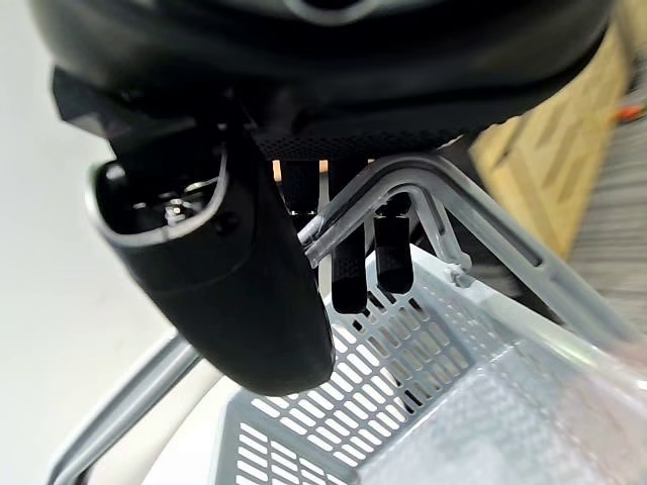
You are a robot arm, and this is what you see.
Which object lies further away from the lens, the point at column 519, row 233 or the point at column 576, row 34?
=> the point at column 519, row 233
Distance of the point at column 566, row 132 relative to the point at column 519, row 233? Report lengths in centimeters.
=> roughly 113.1 centimeters
Is it the point at column 176, row 251 or the point at column 566, row 132 that's closer to the camera?
=> the point at column 176, row 251
Estimate the camera's range to the point at column 141, row 386. Report lengths in centimeters.
=> roughly 10.5 centimeters
distance from camera to the point at column 354, row 216? Report lengths in centimeters.
=> roughly 9.4 centimeters
Tell me how far into the scene the point at column 533, row 379 sits, measured from the camera. Report lengths in centimeters.
=> roughly 20.8 centimeters
